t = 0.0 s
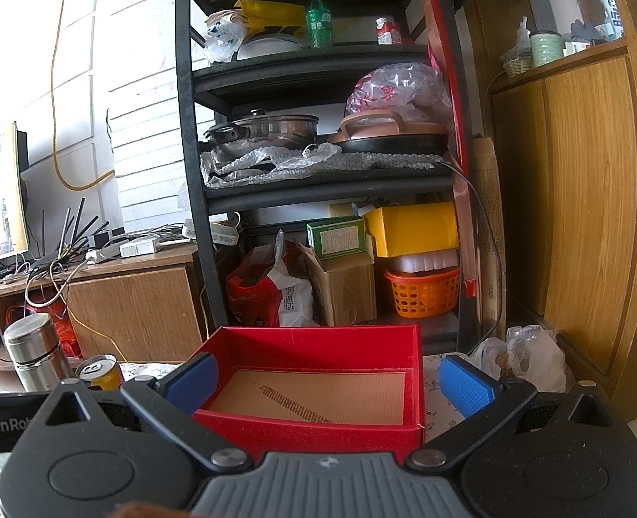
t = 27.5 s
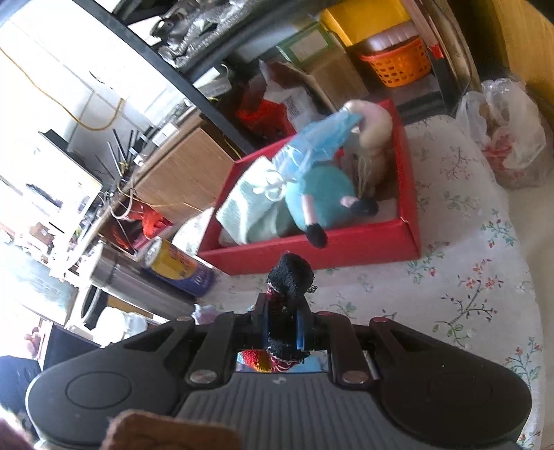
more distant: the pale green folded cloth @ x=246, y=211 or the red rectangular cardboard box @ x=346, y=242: The pale green folded cloth
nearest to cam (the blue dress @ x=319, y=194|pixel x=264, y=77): The blue dress @ x=319, y=194
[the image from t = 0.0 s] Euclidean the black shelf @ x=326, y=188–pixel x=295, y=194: 6.2 centimeters
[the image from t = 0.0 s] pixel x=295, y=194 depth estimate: 65.8 centimeters
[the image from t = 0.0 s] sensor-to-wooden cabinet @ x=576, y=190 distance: 54.8 centimeters
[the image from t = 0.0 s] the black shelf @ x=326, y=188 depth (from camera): 65.5 centimeters
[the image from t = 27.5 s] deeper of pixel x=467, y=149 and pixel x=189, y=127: Pixel x=189, y=127
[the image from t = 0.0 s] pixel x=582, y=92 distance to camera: 45.9 centimeters
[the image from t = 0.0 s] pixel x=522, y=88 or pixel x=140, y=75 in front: Pixel x=522, y=88
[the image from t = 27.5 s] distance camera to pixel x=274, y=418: 4.4 centimeters
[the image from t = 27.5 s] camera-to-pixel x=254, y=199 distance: 29.4 centimeters
